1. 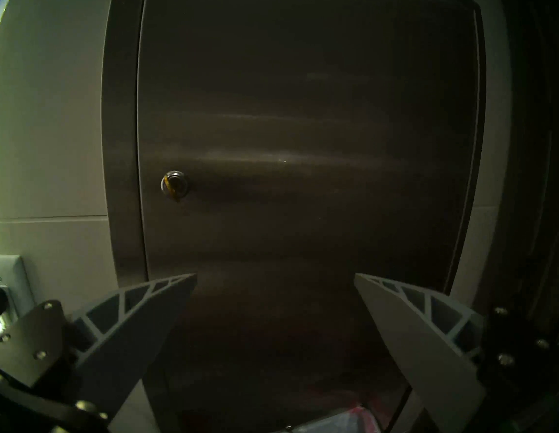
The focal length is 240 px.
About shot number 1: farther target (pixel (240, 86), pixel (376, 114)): Pixel (376, 114)
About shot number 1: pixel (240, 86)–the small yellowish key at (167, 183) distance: 9.3 centimeters
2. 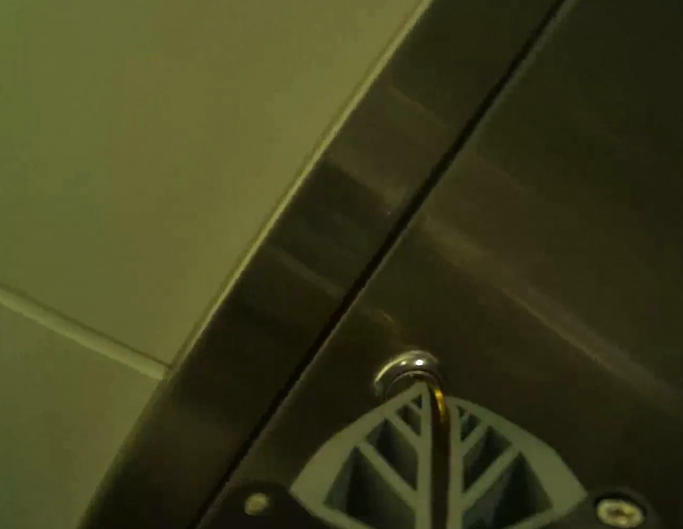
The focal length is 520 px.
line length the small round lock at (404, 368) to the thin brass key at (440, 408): 1.7 centimeters
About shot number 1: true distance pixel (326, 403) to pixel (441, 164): 38.8 centimeters
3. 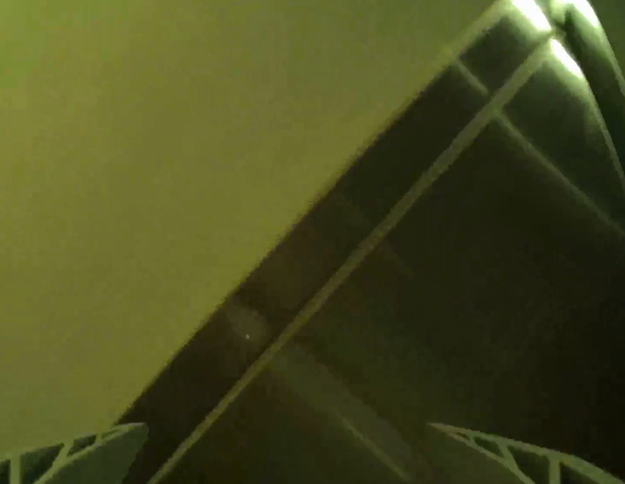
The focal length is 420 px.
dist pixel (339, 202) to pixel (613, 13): 17.8 centimeters
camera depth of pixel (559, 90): 17.5 centimeters
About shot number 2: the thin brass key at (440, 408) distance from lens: 11.5 centimeters
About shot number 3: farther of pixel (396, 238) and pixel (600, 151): Pixel (600, 151)
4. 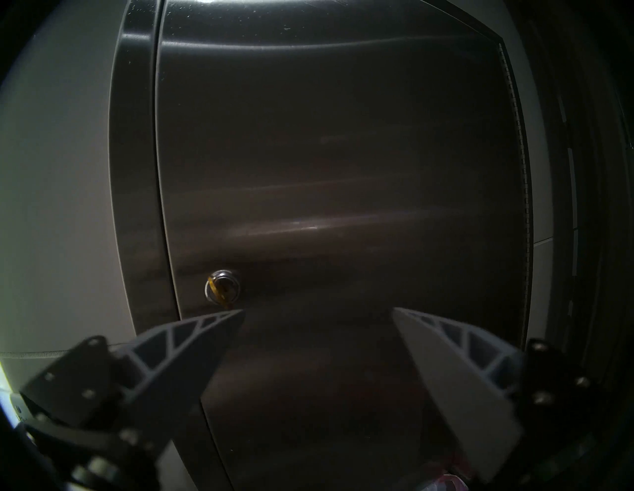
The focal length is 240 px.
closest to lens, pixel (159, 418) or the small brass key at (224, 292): Pixel (159, 418)
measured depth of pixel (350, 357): 17.6 centimeters
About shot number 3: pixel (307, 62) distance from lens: 13.7 centimeters
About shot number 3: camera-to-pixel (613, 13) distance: 19.1 centimeters
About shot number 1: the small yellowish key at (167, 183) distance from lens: 17.3 centimeters
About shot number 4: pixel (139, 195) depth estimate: 11.5 centimeters
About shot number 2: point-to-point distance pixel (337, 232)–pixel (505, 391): 6.9 centimeters
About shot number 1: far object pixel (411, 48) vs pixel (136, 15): Pixel (411, 48)
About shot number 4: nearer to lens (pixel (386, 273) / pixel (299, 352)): Pixel (299, 352)
